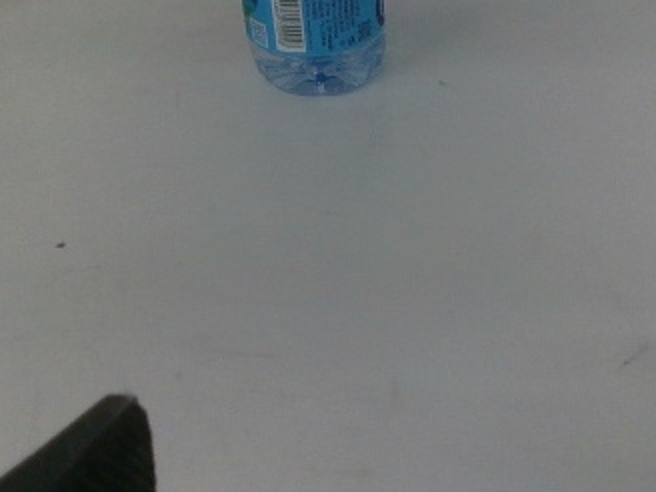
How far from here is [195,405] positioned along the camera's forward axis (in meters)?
0.285

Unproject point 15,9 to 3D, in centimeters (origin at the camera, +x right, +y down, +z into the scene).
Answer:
(-17.3, -13.1, 50.6)

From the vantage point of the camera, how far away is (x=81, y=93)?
1.426ft

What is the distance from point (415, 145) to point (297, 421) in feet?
0.490

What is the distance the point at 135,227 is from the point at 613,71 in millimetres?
228

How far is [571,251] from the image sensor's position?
32.5cm

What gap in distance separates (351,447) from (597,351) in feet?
0.280

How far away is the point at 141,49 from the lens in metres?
0.463

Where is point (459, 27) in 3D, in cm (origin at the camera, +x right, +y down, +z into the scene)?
(6.7, -11.2, 45.9)

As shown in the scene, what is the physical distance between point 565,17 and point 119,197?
245mm

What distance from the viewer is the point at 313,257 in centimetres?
33.3

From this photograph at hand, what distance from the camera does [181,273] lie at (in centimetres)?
33.2

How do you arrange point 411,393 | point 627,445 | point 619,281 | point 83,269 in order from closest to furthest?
point 627,445
point 411,393
point 619,281
point 83,269

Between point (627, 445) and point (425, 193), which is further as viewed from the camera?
point (425, 193)

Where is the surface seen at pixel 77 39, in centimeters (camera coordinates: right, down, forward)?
(-13.0, -10.8, 47.5)

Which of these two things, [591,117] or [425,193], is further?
[591,117]

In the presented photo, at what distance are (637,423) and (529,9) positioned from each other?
0.269m

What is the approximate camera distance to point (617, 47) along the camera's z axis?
1.414ft

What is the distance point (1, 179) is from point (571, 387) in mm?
248

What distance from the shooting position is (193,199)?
0.365 m

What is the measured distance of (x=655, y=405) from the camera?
27.0cm

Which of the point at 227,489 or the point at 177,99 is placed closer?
the point at 227,489

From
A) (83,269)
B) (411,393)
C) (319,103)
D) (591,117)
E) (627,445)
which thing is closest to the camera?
(627,445)
